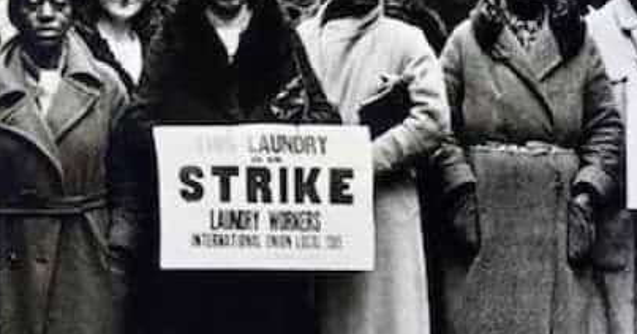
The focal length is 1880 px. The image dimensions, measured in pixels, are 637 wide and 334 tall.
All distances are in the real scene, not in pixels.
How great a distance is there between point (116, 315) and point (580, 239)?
5.68 ft

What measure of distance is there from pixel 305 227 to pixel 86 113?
2.72 ft

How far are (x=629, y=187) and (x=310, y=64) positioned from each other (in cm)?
129

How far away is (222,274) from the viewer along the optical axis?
6.15 metres

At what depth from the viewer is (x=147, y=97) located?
6150 millimetres

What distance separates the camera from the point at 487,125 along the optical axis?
6800 millimetres

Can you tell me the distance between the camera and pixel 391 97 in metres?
6.33

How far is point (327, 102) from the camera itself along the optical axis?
20.4 ft

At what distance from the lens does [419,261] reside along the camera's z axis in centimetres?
640

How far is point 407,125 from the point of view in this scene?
6.26 meters

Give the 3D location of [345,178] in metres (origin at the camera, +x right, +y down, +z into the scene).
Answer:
(0.09, 0.04, 6.18)

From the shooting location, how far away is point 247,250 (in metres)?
6.16

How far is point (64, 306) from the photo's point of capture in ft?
20.4

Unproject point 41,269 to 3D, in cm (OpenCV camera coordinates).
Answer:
(-91, 34, 620)

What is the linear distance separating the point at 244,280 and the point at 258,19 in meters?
0.85

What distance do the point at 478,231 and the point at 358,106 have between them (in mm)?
631

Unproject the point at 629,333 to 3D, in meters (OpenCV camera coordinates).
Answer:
(1.15, 0.61, 6.95)

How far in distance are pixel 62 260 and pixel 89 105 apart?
1.72ft
